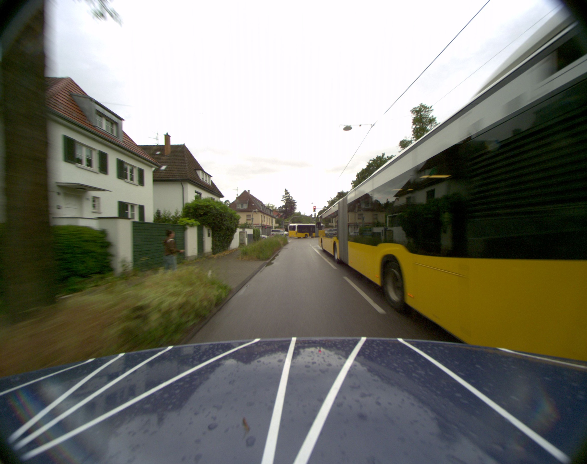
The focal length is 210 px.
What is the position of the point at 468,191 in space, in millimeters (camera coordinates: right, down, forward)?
(1647, -404, 1956)

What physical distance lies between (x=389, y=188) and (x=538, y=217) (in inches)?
93.1

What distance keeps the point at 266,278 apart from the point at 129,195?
13.6 m

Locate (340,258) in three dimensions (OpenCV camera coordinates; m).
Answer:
(1.90, 0.99, 8.62)

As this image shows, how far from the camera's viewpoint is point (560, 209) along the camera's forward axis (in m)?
1.39

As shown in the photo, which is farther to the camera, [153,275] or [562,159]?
[153,275]

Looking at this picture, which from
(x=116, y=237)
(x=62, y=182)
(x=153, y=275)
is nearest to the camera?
(x=116, y=237)

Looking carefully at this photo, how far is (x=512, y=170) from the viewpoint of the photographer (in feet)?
5.73

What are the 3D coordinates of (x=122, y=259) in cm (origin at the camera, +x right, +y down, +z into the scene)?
(-544, 79, 652)

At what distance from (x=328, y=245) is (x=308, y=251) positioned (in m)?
5.47

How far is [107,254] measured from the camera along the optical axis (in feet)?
20.1

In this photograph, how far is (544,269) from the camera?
1409mm

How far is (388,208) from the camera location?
799 cm

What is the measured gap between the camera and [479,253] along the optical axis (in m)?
1.90

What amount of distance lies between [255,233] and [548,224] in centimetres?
2597

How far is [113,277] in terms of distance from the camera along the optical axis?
6266mm

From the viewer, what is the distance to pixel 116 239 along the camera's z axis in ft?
20.7

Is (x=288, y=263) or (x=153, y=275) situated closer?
(x=153, y=275)

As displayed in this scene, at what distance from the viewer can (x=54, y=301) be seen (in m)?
4.68

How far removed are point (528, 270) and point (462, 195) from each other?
0.98 metres

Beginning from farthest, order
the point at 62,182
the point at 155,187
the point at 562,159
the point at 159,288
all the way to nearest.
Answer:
the point at 155,187 → the point at 62,182 → the point at 159,288 → the point at 562,159

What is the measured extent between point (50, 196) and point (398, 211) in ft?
51.5

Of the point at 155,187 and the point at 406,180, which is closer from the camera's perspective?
the point at 406,180
